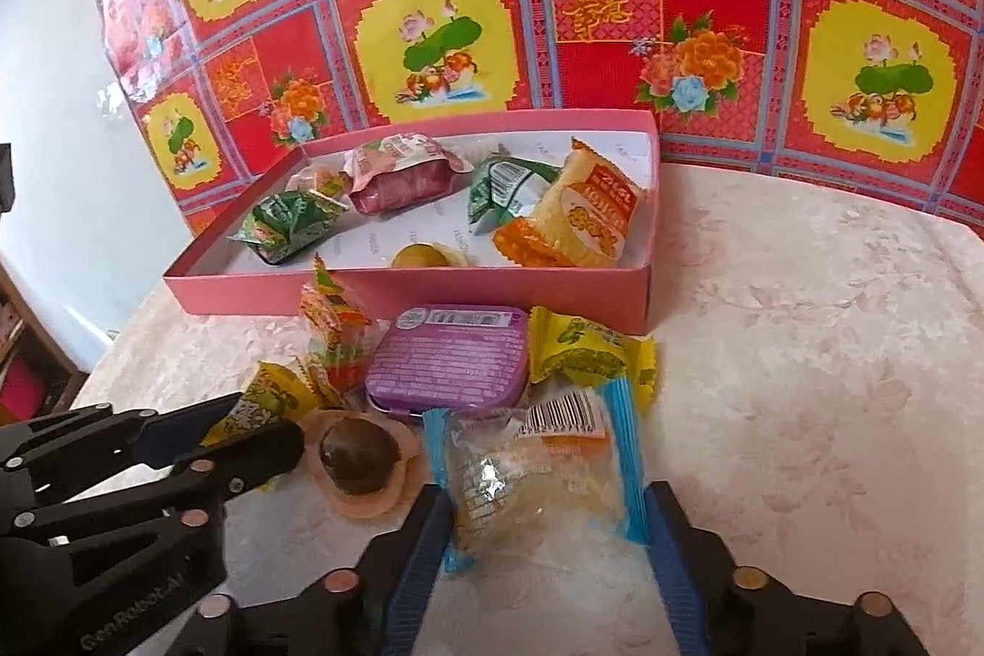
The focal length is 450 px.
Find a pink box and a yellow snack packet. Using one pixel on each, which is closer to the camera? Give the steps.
Pink box: at (208, 284), depth ≈ 18.5 cm
Yellow snack packet: at (573, 346), depth ≈ 14.0 cm
Compare the depths: 14.0 < 18.5
Answer: yellow snack packet
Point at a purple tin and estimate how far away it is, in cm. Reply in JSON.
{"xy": [439, 357], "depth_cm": 14.7}
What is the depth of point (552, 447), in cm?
11.3
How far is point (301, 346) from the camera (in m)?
0.182
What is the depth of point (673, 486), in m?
0.128
